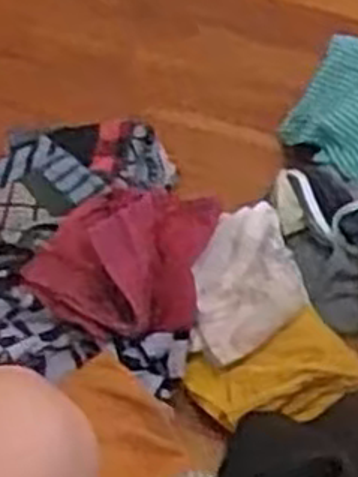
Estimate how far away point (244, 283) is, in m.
0.99
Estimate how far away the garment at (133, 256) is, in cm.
105.5
